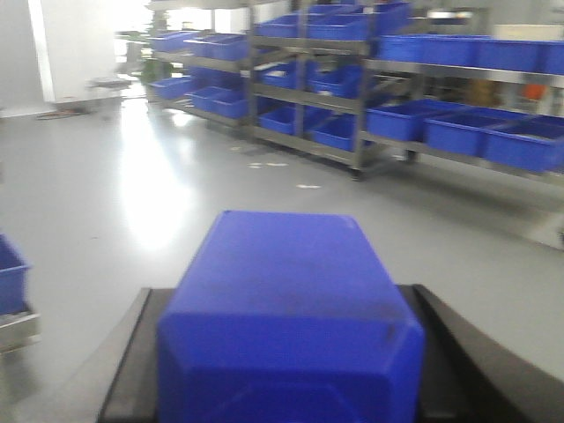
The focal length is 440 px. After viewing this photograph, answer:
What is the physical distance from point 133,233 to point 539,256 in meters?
2.10

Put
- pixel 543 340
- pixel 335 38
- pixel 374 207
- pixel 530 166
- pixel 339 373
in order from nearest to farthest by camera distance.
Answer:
pixel 339 373, pixel 543 340, pixel 530 166, pixel 374 207, pixel 335 38

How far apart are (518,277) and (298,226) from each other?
85.55 inches

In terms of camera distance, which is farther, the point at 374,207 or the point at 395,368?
the point at 374,207

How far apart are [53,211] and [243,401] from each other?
9.933 feet

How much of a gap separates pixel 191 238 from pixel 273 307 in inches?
92.80

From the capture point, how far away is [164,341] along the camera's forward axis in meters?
0.07

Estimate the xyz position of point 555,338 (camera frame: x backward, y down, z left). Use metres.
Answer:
(-1.617, 0.526, -1.014)

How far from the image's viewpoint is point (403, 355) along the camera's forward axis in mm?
68

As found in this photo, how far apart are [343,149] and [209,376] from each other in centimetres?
315.3

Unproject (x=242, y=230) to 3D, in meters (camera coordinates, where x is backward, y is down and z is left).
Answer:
(-0.114, 0.009, 0.010)

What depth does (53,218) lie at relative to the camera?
2648 millimetres

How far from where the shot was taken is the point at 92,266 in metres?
2.14

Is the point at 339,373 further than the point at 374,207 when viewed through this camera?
No

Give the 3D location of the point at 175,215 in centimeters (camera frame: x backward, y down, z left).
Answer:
(-264.5, 11.3, 64.0)

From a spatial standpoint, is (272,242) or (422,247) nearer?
(272,242)

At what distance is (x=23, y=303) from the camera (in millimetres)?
1517

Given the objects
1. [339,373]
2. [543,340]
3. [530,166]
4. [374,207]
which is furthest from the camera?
[374,207]

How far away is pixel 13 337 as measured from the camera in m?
1.51

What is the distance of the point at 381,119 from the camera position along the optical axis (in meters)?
2.77

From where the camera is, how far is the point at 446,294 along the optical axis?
6.170ft

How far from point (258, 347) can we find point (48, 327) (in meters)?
1.97

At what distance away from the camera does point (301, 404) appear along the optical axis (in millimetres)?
65
